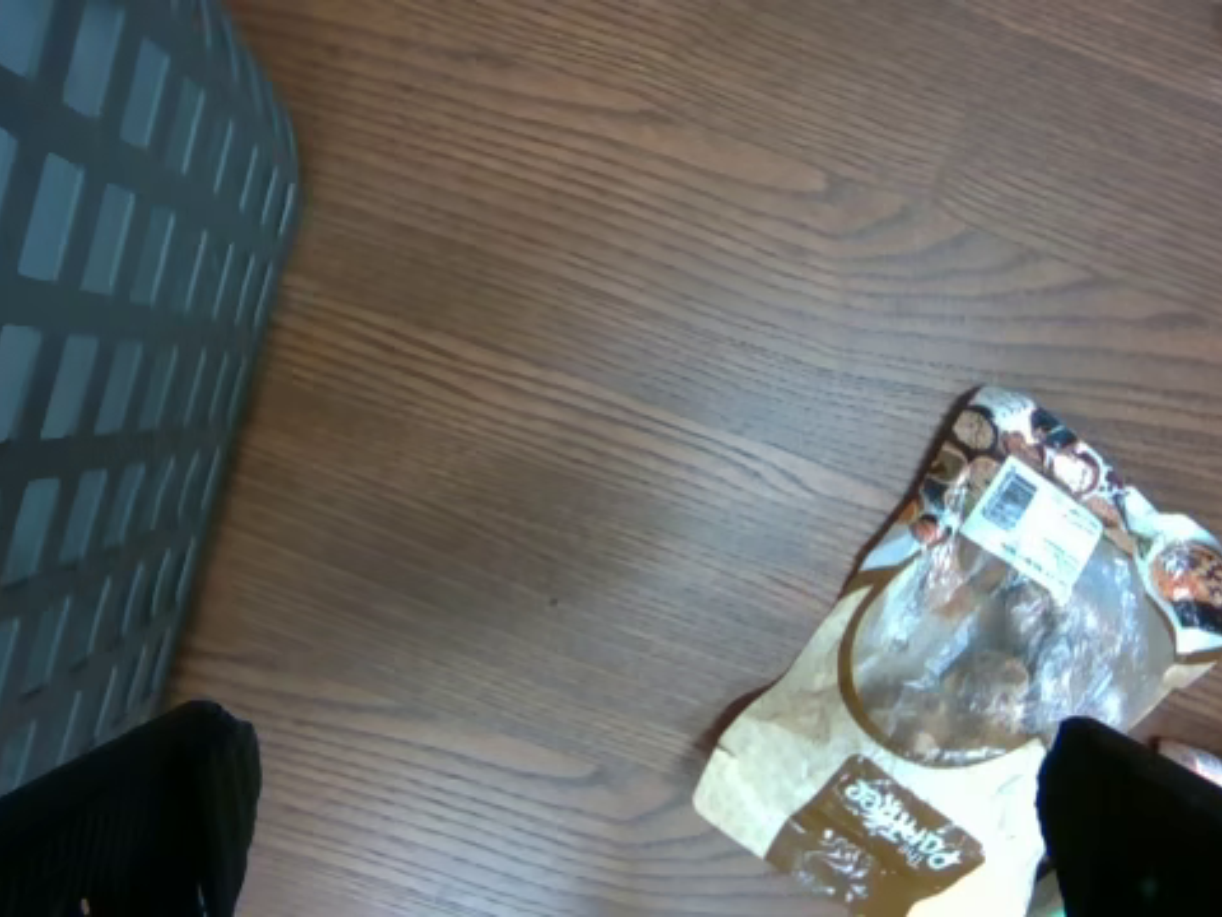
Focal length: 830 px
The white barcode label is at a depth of 14 in.
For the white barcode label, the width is 2 in.
